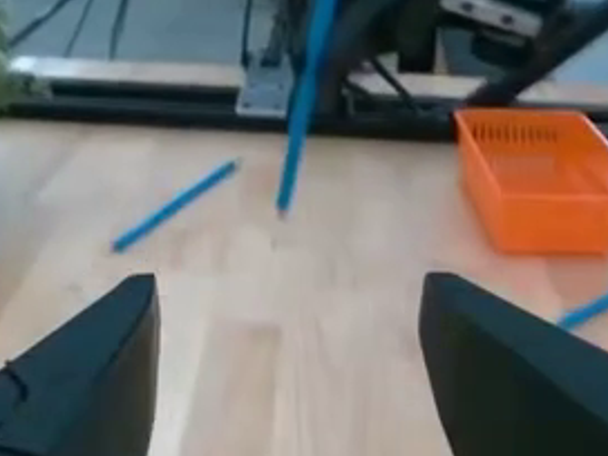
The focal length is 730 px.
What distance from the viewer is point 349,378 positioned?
0.45 m

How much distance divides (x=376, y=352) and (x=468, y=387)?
1.239ft

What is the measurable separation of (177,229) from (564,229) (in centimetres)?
29.2

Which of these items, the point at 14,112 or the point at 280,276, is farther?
the point at 14,112

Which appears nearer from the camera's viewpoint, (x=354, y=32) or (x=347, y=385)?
(x=354, y=32)

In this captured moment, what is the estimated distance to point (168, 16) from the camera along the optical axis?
3126mm

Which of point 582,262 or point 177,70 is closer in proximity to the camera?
point 582,262

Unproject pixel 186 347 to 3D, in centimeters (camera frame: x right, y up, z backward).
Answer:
(-7.5, -7.5, -45.9)

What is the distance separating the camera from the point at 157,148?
2.250ft

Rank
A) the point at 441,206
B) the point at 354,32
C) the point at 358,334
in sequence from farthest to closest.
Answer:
the point at 441,206, the point at 358,334, the point at 354,32

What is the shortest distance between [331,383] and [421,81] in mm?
503

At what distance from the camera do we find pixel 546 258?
563mm

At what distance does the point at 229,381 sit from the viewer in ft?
1.43

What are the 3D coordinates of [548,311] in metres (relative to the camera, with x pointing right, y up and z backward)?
(0.164, -0.056, -0.512)

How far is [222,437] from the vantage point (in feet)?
1.32

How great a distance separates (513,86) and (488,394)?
648 mm

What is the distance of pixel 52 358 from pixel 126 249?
18.96 inches

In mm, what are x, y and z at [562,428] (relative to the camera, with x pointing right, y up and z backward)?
(25, -19, -74)

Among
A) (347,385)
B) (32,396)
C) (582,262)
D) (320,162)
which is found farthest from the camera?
(320,162)

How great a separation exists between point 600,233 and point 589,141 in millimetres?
114

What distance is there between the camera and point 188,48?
9.230 feet

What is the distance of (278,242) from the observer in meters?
0.56

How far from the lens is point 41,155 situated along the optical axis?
0.66 metres
